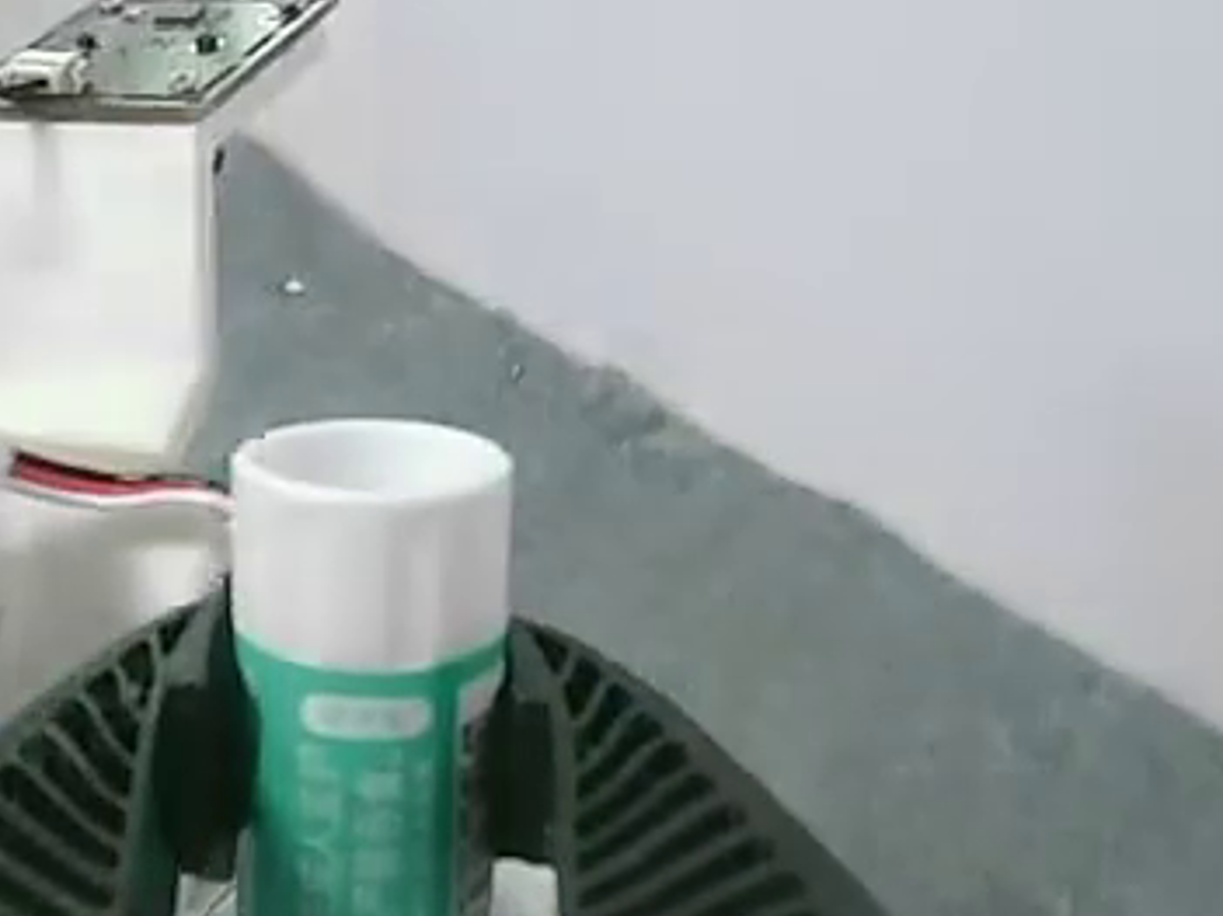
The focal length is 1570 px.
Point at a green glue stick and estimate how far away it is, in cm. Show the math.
Pixel: (367, 830)
Opposite edges: (252, 790), (482, 790)
Size in pixels = 482 - 252 = 230 px
Actual size ≈ 1.7 cm
Depth = focal length · actual size / size in pixels = 1570 · 1.7 / 230 = 11.6 cm
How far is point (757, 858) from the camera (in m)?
0.10
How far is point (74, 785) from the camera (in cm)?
10.1
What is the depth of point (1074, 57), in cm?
42.7
